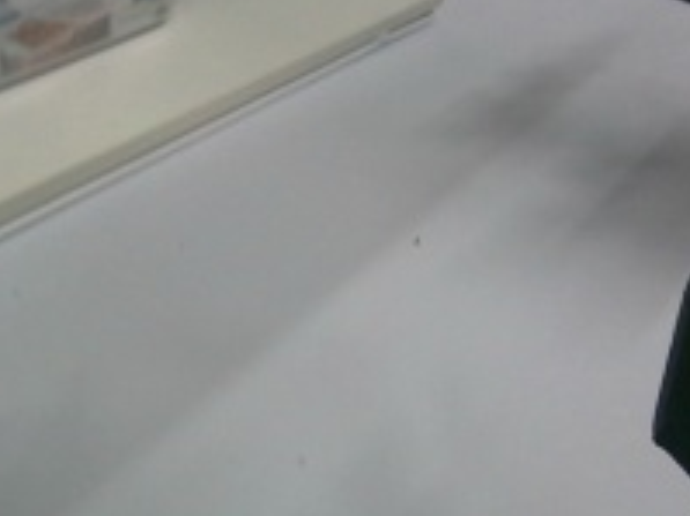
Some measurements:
what depth is pixel <126, 455> at
Give it in centimetres. Number only. 18.0
Depth check: which is nearer the camera, pixel <275, 129> or pixel <345, 372>? pixel <345, 372>
Estimate the camera's range to pixel <625, 264>. Give it in centimetres. Number only. 28.9
camera distance: pixel <591, 296> less than pixel <580, 410>? (yes/no) No
What's the distance between pixel <625, 264> and pixel <345, 372> (centimetres)? Number only. 12.6
Say the depth of pixel <386, 219>. Give it in centimetres. Number only. 27.6
What's the length of the vector from pixel <126, 455> to pixel <580, 410> (centimetres)? Number only. 13.1
